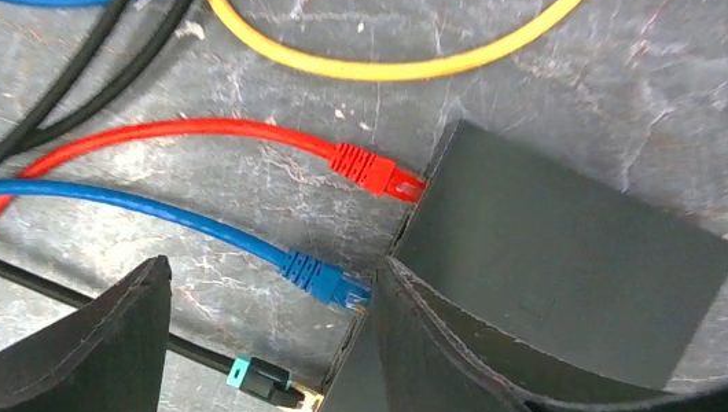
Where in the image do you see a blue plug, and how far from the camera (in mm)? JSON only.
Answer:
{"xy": [322, 279], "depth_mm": 214}

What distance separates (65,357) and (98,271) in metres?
0.16

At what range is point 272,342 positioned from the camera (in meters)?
0.23

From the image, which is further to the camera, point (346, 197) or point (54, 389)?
point (346, 197)

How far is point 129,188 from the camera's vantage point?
22.4cm

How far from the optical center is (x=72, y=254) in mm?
226

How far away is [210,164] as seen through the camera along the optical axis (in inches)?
8.86

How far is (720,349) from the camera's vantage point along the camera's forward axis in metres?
0.24

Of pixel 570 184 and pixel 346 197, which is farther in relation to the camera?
pixel 346 197

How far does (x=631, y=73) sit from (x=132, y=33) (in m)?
0.19

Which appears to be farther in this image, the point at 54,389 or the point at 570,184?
the point at 570,184

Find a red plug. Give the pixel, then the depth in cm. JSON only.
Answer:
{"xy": [377, 173], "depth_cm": 21.1}

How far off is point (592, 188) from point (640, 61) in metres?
0.06

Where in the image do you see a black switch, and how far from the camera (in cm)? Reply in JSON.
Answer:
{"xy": [576, 254], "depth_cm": 20.8}

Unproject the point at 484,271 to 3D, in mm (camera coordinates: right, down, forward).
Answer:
(39, 22, 207)

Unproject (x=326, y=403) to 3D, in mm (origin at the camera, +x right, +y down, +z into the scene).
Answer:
(-14, 69, 209)

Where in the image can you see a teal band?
[239,372]

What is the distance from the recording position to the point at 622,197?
0.21m

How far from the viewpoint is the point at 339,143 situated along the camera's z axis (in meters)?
0.21

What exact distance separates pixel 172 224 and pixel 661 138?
0.605 feet

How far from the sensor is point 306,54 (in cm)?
21.8
